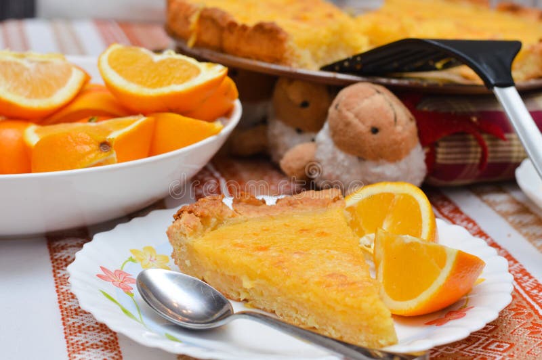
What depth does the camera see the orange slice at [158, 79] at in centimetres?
~49.7 cm.
